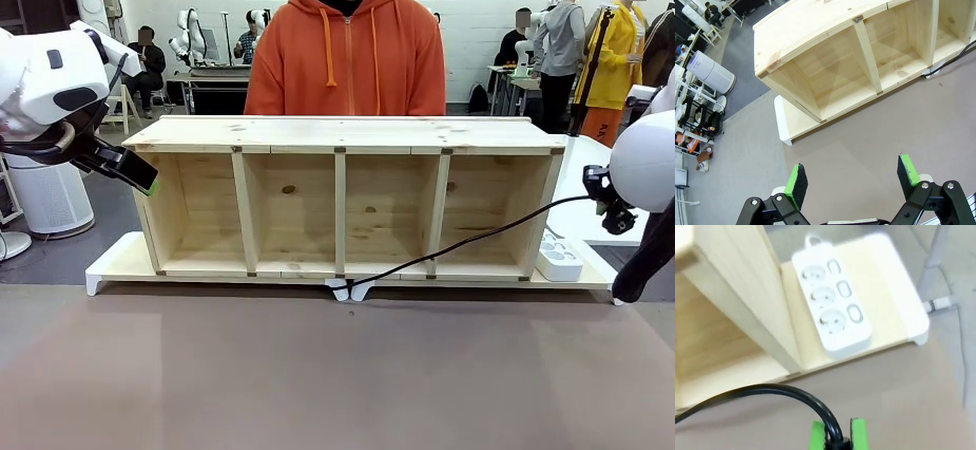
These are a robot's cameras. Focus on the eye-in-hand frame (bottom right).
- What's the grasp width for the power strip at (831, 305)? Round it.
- about 7 cm
